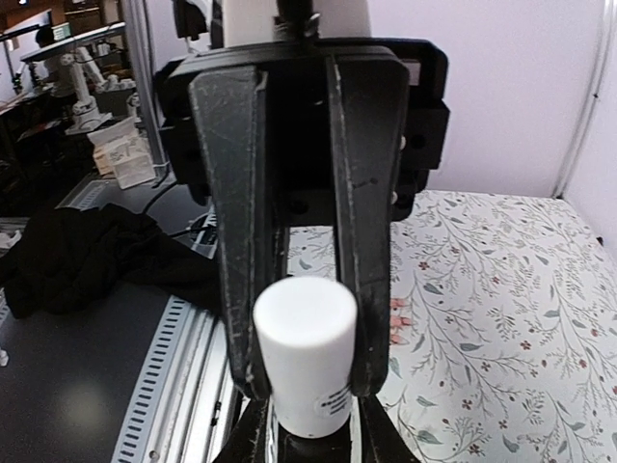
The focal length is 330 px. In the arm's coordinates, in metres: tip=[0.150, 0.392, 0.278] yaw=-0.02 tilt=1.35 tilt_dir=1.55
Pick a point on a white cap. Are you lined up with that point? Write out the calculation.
White cap: pixel (305, 315)
Going straight down, the gripper lands at: (313, 397)
Error right in the image: about -0.001 m
Error up in the image: about -0.011 m, after correcting for the viewing angle (in raw pixels, the point is above the landing spot)
Image right, in the arm's axes = (cos(yaw), sin(yaw)) = (cos(-0.02), sin(-0.02)) = (1.000, -0.020)
Image up, in the arm's axes = (-sin(yaw), cos(yaw)) = (0.020, 1.000)
Move = error right * image right + error up * image up = -0.001 * (1.000, -0.020) + (-0.011) * (0.020, 1.000) = (-0.001, -0.011) m
Goal = tip + move = (0.150, 0.392) + (-0.001, -0.011) = (0.149, 0.381) m
Length of the move = sqrt((-0.001)^2 + (-0.011)^2) = 0.011 m
Lined up (within 0.02 m)? 0.011 < 0.02, so yes
